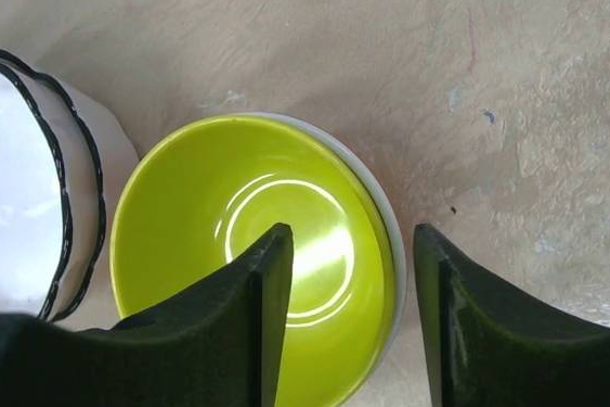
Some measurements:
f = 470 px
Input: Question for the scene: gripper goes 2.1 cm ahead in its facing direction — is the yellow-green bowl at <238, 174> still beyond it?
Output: Yes.
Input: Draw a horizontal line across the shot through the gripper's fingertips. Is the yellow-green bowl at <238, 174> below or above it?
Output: Above.
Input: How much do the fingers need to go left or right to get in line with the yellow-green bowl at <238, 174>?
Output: 4.8 cm to the left.
